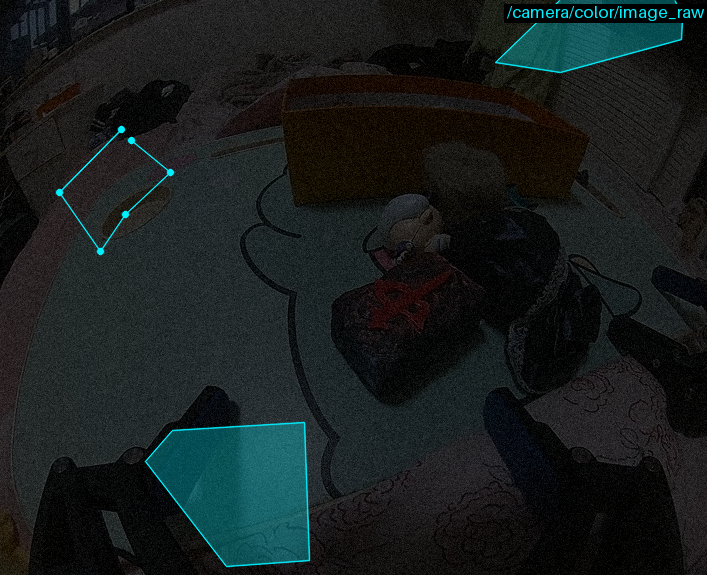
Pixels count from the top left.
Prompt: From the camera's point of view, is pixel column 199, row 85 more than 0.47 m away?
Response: Yes.

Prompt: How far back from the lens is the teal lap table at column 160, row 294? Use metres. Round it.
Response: 0.15 m.

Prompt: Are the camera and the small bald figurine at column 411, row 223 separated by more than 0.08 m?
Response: Yes.

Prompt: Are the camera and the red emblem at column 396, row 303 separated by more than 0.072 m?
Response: Yes.

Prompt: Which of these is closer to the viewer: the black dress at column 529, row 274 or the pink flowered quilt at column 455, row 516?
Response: The pink flowered quilt.

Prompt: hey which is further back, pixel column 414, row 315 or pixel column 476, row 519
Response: Pixel column 414, row 315.

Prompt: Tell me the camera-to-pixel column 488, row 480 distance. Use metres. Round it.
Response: 0.08 m.

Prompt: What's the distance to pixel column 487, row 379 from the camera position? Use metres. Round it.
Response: 0.12 m.

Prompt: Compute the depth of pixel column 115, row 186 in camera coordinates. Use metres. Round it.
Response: 0.25 m.

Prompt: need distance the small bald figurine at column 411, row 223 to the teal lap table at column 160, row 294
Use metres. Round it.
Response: 0.14 m.

